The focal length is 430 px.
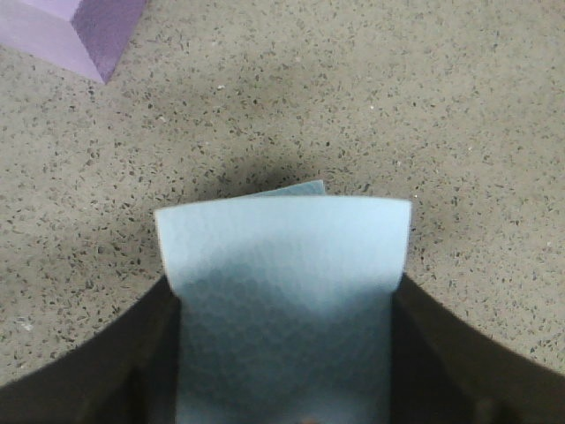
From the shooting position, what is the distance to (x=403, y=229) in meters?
0.10

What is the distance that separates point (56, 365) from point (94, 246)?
0.486 ft

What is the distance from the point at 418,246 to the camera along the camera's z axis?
0.780 ft

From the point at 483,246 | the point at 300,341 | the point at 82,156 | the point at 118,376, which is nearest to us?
the point at 118,376

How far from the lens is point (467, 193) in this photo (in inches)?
9.77

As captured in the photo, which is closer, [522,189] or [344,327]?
[344,327]

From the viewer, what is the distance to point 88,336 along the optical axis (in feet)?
0.66

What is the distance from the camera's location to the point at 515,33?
0.27 meters

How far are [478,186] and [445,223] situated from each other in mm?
31

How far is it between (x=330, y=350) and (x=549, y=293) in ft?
0.68

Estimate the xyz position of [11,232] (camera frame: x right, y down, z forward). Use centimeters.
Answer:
(-12.7, 1.9, 20.4)

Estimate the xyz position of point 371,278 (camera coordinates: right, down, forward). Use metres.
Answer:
(0.020, 0.019, 0.098)

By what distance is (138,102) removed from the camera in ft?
0.74

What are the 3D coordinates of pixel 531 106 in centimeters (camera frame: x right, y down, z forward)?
(15.1, -5.2, 26.6)

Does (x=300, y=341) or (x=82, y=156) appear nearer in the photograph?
(x=300, y=341)

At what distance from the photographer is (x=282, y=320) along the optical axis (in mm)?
95

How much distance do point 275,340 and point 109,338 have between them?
3.4 centimetres

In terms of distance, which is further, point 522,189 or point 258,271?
point 522,189

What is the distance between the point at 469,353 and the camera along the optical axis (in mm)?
75

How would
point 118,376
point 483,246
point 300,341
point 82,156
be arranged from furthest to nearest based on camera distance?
1. point 483,246
2. point 82,156
3. point 300,341
4. point 118,376

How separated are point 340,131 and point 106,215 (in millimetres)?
130

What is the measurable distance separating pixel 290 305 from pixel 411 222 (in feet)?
0.53

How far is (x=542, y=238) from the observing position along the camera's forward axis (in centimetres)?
25.1
